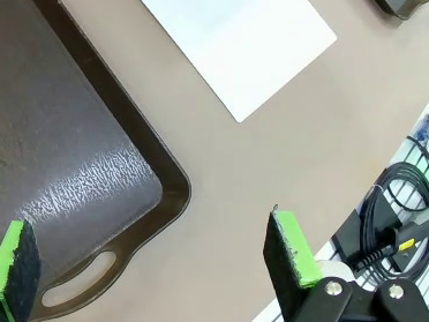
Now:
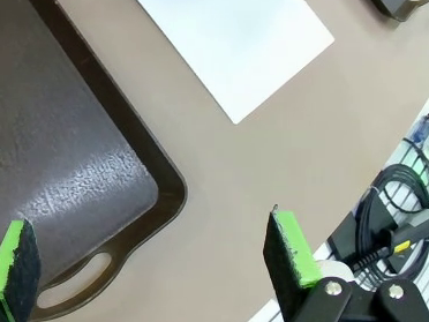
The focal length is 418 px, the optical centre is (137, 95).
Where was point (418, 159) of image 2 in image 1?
[421, 157]
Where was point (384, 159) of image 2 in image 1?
[388, 158]
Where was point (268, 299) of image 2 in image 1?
[272, 298]
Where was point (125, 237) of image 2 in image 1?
[129, 235]
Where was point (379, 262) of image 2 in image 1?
[384, 260]
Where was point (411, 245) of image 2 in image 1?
[415, 243]
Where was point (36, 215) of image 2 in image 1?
[40, 214]
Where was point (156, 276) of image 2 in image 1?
[160, 275]
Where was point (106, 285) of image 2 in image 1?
[110, 284]
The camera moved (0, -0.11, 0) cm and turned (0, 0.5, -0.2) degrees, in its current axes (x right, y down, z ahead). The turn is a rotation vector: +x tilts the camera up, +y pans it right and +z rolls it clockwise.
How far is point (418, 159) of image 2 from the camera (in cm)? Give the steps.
Same point in image 1: (421, 157)
Lens distortion: too large to triangulate
Depth by eye ≈ 69.8 cm
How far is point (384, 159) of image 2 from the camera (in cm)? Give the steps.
Same point in image 1: (388, 158)
Lens distortion: too large to triangulate
Depth by eye ≈ 50.4 cm
